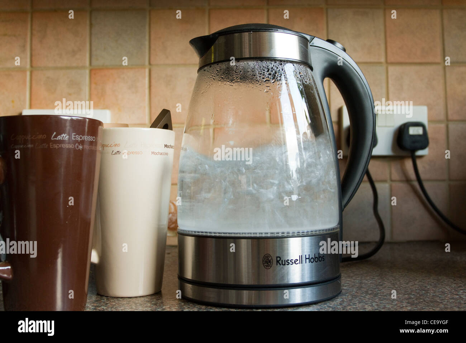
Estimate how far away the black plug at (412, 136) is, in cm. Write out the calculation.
Endpoints: (396, 138), (428, 138)
Physical size ≈ 6.5 cm
Apparent size = 428 − 396 = 32 px
Focal length ≈ 390 px
Depth = focal length × physical size / apparent size = 390 × 6.5 / 32 = 79.2 cm
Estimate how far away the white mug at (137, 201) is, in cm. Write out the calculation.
Endpoints: (139, 127), (123, 297)
Physical size ≈ 19.1 cm
Apparent size = √((139 − 123)² + (297 − 127)²) = 171 px
Depth = focal length × physical size / apparent size = 390 × 19.1 / 171 = 43.6 cm
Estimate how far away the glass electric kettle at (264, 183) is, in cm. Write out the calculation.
Endpoints: (276, 24), (276, 307)
Physical size ≈ 30.4 cm
Apparent size = 307 − 24 = 283 px
Depth = focal length × physical size / apparent size = 390 × 30.4 / 283 = 41.9 cm
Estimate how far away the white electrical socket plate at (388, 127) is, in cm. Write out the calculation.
Endpoints: (339, 127), (427, 127)
Physical size ≈ 17.9 cm
Apparent size = 427 − 339 = 88 px
Depth = focal length × physical size / apparent size = 390 × 17.9 / 88 = 79.3 cm
